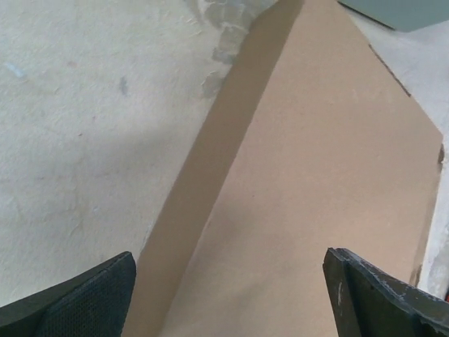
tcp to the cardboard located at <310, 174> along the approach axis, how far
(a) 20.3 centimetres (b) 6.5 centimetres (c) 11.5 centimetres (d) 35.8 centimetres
(b) 6.5 centimetres
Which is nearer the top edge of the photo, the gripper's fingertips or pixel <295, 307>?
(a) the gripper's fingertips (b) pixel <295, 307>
(a) the gripper's fingertips
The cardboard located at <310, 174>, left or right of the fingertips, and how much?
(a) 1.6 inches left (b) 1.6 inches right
(b) 1.6 inches right
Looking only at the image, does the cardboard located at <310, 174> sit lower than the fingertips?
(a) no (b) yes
(a) no
